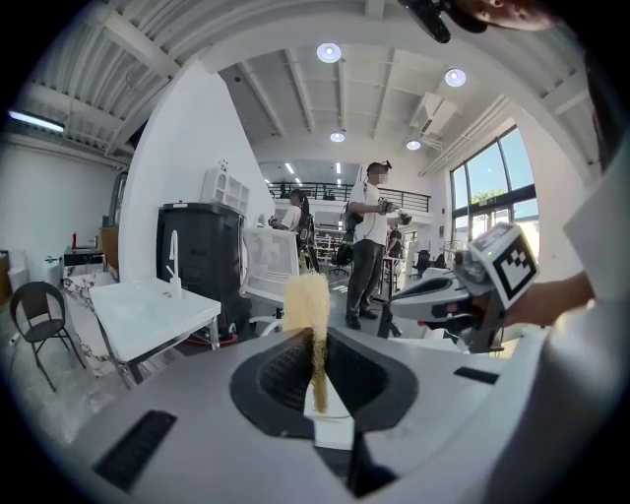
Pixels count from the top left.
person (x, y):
x=369, y=240
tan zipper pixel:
Not in frame.
